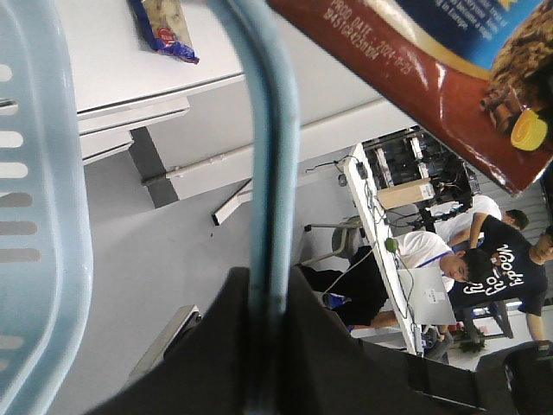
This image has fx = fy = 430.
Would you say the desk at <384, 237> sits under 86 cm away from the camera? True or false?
false

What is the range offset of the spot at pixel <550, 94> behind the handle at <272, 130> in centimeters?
About 12.7 cm.

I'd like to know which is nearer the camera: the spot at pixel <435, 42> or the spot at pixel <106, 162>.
It looks like the spot at pixel <435, 42> is nearer.

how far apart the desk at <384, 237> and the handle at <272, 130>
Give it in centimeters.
The distance is about 203.8 cm.

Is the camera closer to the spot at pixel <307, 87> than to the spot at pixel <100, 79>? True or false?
false

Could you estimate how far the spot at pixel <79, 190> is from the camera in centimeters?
It's roughly 26.1 cm from the lens.

